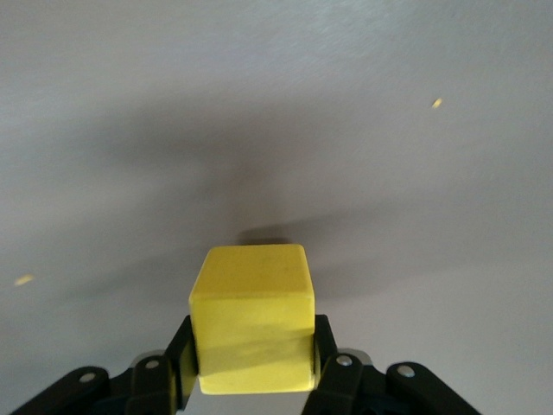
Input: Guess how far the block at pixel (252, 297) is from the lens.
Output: Approximately 0.131 m.
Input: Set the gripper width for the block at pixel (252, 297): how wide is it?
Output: Just about 0.049 m.
